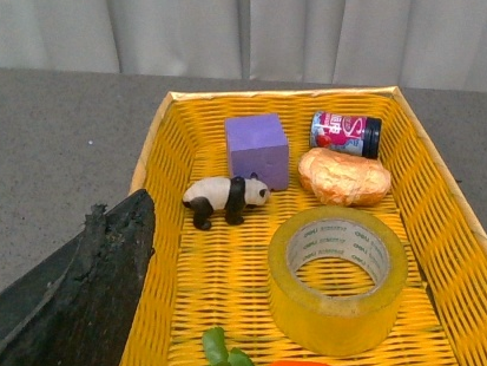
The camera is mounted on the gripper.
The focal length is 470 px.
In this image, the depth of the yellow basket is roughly thirty-five centimetres.
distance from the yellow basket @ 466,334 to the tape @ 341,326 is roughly ten centimetres
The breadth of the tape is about ten centimetres.
